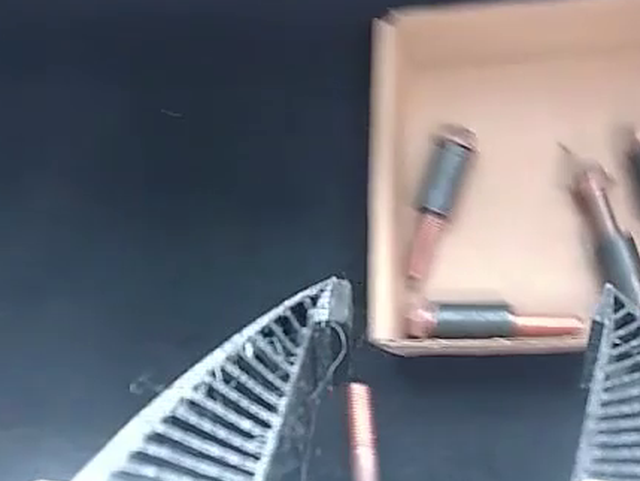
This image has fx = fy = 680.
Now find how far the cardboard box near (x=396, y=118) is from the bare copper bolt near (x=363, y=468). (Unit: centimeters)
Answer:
15.5 centimetres
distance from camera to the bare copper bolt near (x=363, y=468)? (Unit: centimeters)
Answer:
30.2 centimetres
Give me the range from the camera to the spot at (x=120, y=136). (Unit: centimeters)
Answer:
38.0 centimetres
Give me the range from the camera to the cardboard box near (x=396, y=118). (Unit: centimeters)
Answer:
30.7 centimetres
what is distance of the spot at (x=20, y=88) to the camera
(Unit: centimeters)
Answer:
40.7 centimetres
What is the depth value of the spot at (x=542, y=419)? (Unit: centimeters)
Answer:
29.2 centimetres
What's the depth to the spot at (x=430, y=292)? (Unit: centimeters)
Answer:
30.7 centimetres
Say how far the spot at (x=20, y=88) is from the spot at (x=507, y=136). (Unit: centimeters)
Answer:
28.1 centimetres
